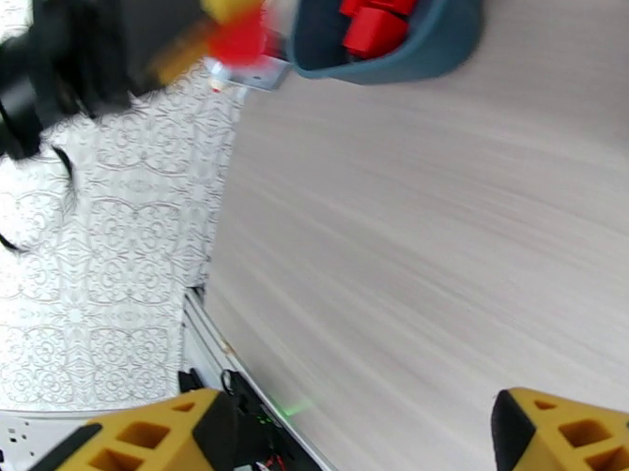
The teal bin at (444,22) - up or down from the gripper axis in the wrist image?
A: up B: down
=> A
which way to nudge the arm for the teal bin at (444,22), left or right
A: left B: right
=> B
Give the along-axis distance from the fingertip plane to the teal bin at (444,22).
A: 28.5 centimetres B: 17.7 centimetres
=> B
